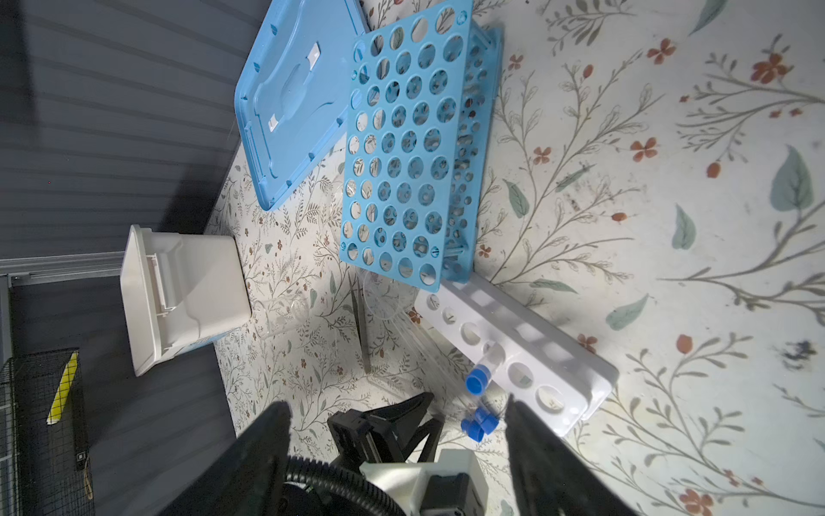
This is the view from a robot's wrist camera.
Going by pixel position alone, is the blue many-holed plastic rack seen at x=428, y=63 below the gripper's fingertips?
No.
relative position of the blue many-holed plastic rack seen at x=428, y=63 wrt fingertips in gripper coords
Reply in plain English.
Move the gripper 0.028 m right, 0.110 m up and 0.212 m forward.
